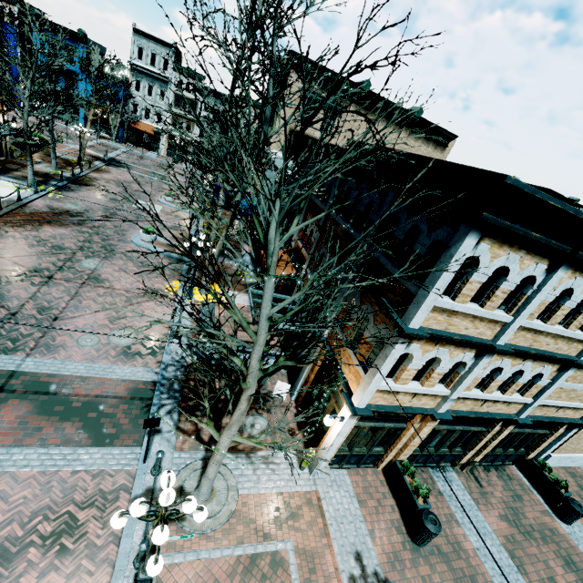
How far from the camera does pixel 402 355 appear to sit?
7.79 metres

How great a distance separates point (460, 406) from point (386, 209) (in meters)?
6.79

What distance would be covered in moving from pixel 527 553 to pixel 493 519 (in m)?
1.16

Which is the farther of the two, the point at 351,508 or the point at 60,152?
the point at 60,152

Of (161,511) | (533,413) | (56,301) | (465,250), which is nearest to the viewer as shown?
(161,511)

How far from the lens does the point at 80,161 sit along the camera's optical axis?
27484 mm

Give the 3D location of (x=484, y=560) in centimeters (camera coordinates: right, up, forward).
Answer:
(602, -841, 911)

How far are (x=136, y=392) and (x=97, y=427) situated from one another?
1.56 meters

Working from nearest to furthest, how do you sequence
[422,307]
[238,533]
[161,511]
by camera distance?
[161,511] < [422,307] < [238,533]

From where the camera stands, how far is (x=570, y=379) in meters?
10.0

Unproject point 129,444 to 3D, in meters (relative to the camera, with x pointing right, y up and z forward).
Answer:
(-4.76, -4.49, 8.59)

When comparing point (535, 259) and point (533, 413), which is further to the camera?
point (533, 413)

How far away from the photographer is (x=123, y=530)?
6.81 metres

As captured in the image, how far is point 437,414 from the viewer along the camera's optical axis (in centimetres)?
897

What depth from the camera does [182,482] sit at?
8078 millimetres

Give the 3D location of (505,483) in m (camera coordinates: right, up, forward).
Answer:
(8.93, -8.01, 12.18)

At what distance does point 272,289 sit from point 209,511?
6.62 meters

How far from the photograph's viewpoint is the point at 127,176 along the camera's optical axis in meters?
30.6

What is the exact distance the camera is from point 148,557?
17.8ft

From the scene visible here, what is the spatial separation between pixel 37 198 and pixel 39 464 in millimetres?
19187

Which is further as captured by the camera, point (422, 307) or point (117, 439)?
point (117, 439)

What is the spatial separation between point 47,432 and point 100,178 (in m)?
26.1

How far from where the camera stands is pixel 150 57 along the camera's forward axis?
130ft
